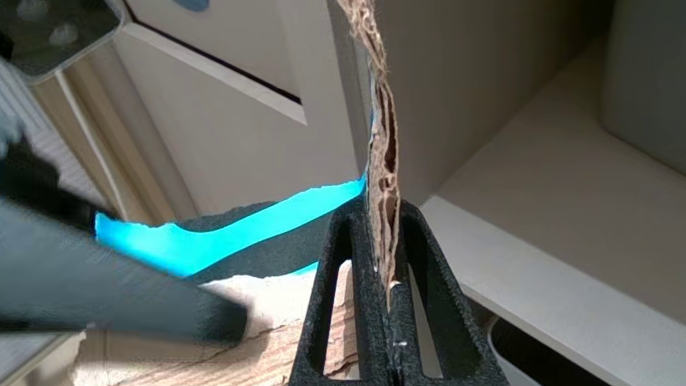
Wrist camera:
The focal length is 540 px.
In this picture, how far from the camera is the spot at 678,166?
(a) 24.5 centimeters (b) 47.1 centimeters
b
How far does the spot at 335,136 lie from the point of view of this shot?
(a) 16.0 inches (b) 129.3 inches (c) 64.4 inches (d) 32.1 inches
a
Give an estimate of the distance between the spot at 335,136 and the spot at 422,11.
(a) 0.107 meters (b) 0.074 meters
a
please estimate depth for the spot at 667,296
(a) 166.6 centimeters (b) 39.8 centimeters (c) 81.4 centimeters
b
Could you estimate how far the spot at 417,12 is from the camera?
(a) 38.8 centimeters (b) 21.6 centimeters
a
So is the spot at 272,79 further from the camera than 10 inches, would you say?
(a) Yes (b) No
a
